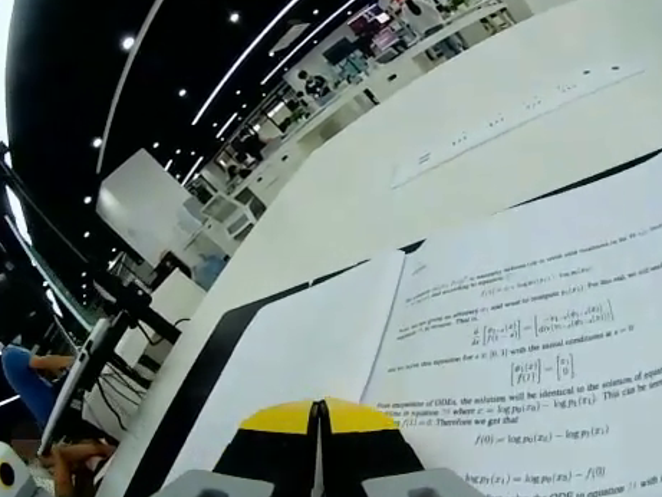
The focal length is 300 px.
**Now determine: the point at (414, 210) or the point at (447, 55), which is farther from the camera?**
The point at (447, 55).

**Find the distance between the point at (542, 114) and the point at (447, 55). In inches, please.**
Roughly 172.9 inches.

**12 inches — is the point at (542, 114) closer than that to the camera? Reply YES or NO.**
YES.

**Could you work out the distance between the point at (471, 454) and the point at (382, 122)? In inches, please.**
Roughly 24.0 inches.

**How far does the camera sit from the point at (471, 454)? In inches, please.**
Roughly 2.9 inches.

